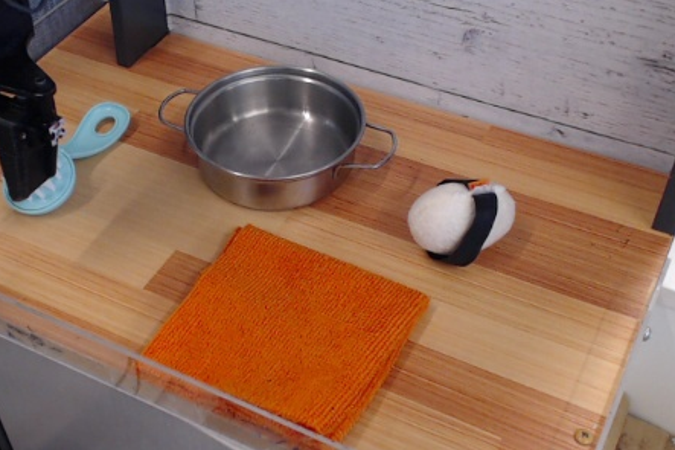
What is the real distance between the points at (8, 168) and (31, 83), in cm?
4.6
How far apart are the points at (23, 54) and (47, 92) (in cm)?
3.2
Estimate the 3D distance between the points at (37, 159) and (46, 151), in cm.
0.6
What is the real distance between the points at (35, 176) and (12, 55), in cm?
5.9
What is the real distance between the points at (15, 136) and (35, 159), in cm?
3.2
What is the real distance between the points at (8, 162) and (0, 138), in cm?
1.4
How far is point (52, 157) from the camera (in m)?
0.442
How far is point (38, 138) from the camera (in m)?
0.413
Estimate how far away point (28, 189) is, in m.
0.432
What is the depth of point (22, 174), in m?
0.423
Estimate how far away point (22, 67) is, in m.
0.407
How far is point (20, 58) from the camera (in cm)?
41.2
